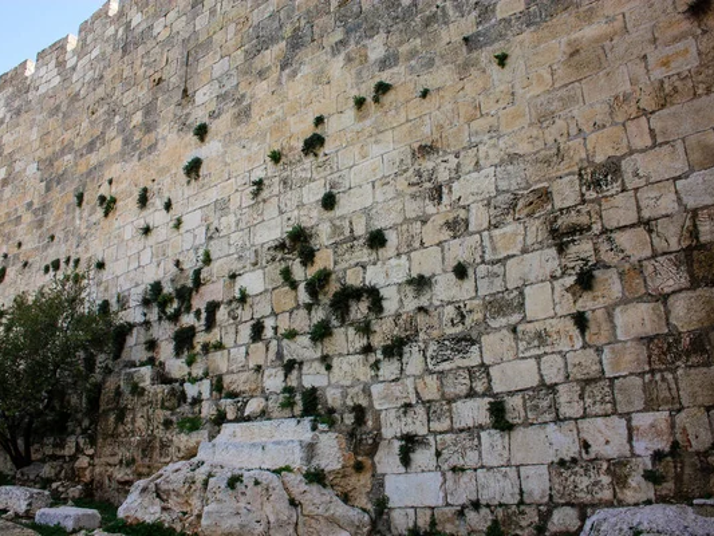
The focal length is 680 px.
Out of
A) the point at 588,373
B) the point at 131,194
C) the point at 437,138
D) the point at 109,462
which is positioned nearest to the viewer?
the point at 588,373

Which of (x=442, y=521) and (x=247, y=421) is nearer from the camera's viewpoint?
(x=442, y=521)

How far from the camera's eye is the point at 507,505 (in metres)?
5.84

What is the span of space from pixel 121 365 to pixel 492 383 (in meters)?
5.68

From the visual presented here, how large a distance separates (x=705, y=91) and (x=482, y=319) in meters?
2.78

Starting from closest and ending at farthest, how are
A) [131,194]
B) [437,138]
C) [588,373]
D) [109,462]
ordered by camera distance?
[588,373], [437,138], [109,462], [131,194]

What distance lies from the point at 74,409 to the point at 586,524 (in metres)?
7.31

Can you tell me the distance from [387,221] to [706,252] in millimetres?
3194

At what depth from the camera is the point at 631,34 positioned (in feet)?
20.8

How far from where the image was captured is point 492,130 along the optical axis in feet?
22.7

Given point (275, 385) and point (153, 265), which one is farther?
point (153, 265)

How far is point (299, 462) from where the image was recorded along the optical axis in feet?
22.3

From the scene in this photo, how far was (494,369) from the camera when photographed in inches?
246

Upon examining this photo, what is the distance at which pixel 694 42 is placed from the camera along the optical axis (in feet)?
19.6

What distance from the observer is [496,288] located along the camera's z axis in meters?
6.44

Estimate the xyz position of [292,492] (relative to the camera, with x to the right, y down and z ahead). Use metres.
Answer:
(-0.62, 2.18, 6.58)

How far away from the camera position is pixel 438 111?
7.39 metres

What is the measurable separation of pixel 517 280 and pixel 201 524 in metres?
3.82

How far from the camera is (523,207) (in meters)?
6.51

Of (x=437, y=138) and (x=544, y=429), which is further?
(x=437, y=138)

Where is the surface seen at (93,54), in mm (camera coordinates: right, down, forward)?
(-4816, -3901, 12425)

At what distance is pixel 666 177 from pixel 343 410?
12.6 ft

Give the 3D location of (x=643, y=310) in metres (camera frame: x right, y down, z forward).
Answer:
(2.41, 0.35, 5.64)
